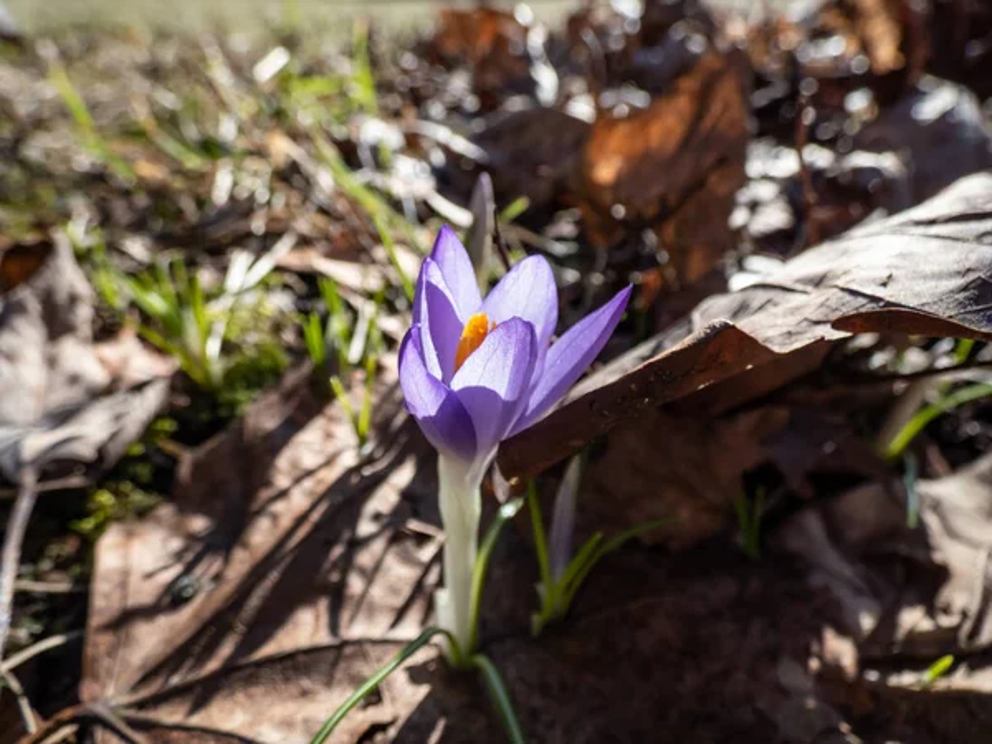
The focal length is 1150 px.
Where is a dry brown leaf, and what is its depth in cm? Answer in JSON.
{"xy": [361, 594], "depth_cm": 26.9}
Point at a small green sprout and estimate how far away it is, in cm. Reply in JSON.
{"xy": [561, 549], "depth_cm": 26.3}
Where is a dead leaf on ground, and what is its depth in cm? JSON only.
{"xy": [672, 167], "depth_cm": 33.5}
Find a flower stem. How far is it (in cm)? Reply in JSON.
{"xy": [458, 549], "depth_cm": 24.1}
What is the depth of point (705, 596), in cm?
27.6
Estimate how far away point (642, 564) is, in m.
0.282
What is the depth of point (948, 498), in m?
0.299
